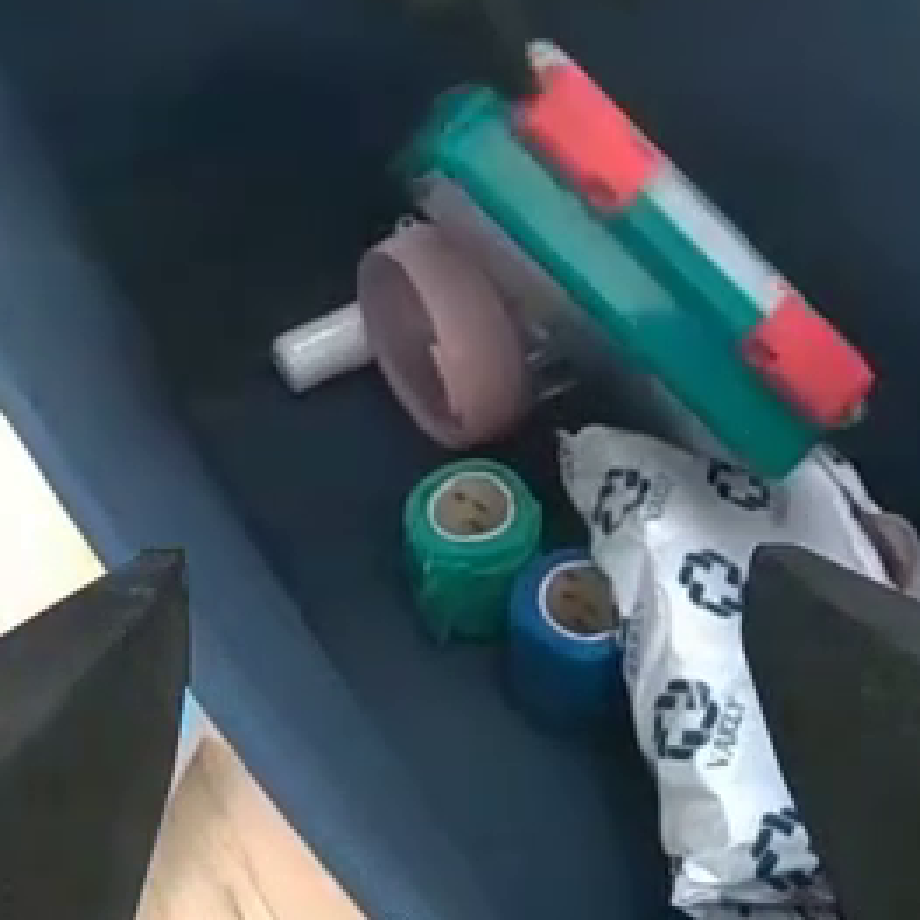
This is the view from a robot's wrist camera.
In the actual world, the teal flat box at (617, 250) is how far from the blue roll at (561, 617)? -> About 13 centimetres.
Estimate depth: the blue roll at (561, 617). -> About 38 centimetres.
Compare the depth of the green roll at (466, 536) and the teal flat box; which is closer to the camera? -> The teal flat box.
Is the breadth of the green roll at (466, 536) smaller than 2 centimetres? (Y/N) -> N.
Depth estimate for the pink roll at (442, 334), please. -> About 41 centimetres.
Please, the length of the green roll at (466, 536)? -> About 6 centimetres.
